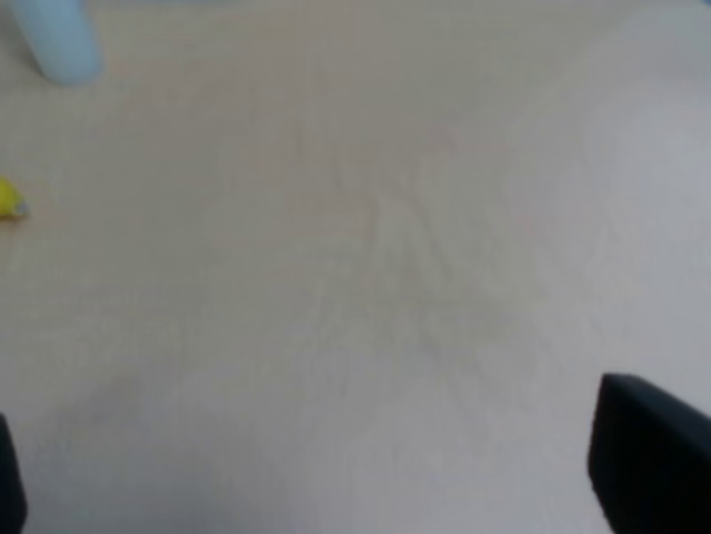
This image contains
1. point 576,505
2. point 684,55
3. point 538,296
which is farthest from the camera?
point 684,55

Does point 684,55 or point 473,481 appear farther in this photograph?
point 684,55

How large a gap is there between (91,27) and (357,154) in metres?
0.244

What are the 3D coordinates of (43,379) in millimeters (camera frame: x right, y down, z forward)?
(-187, 58, 404)

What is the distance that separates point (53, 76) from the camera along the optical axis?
1.792 ft

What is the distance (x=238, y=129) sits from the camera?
51.4 cm

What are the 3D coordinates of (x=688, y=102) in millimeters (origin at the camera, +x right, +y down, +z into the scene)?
(238, -130, 503)

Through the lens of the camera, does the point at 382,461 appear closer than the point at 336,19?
Yes

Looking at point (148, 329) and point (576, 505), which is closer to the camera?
point (576, 505)

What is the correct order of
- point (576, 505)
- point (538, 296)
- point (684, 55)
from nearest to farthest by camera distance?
1. point (576, 505)
2. point (538, 296)
3. point (684, 55)

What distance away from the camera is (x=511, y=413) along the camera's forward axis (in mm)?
378

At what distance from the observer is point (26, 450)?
0.380 m

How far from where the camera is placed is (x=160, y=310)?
42.6cm

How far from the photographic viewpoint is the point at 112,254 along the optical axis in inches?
17.85

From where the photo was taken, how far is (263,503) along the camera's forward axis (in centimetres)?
35.7

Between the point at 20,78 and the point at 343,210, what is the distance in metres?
0.303

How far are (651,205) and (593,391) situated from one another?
14.6 centimetres

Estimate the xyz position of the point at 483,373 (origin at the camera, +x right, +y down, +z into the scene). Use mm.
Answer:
(70, 53, 392)

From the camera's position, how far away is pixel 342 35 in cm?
57.0

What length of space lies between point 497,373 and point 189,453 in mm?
177

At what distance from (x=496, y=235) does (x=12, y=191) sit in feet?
1.054

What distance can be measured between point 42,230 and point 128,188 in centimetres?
6.3

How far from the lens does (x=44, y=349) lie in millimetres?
415
